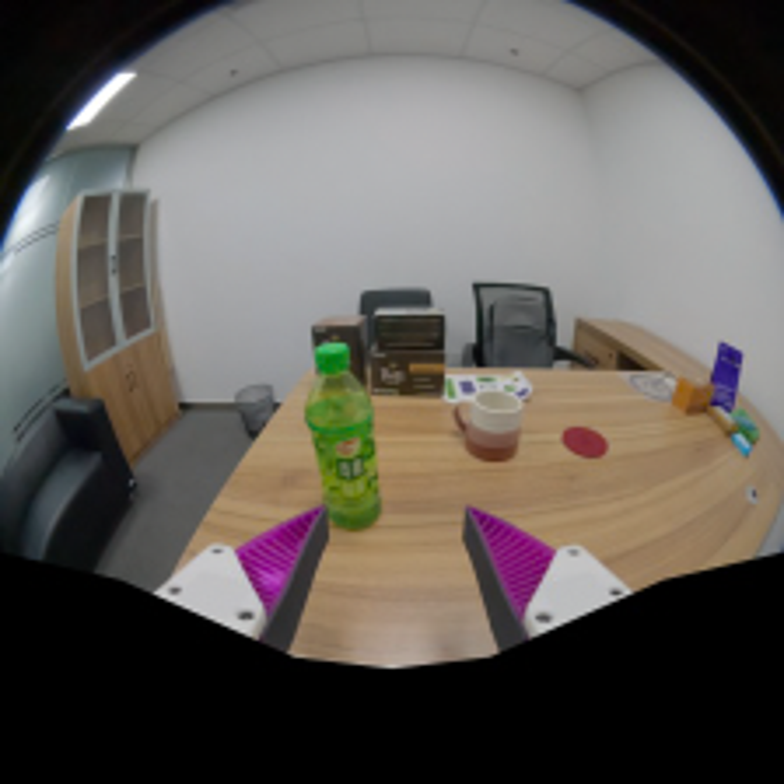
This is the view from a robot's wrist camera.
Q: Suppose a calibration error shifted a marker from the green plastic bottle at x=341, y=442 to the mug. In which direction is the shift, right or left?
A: right
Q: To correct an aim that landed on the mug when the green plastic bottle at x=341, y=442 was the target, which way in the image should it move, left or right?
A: left
